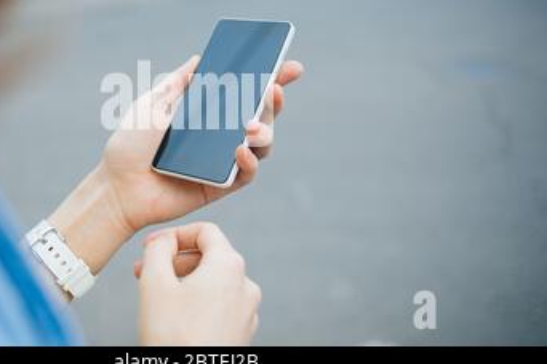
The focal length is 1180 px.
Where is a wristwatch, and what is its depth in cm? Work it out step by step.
Location: (59, 259)
Edges: (34, 227), (87, 291)
Span in pixels = √((87 - 34)² + (291 - 227)²) = 83 px
Physical span ≈ 5.9 cm
Distance = focal length × physical span / span in pixels = 1180 × 5.9 / 83 = 83.9 cm
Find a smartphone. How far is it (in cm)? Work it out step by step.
Location: (223, 101)
Edges: (181, 178), (266, 21)
Span in pixels = √((266 - 181)² + (178 - 21)²) = 179 px
Physical span ≈ 13.3 cm
Distance = focal length × physical span / span in pixels = 1180 × 13.3 / 179 = 87.7 cm
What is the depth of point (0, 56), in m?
0.618
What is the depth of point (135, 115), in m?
0.896
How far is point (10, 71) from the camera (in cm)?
62.0
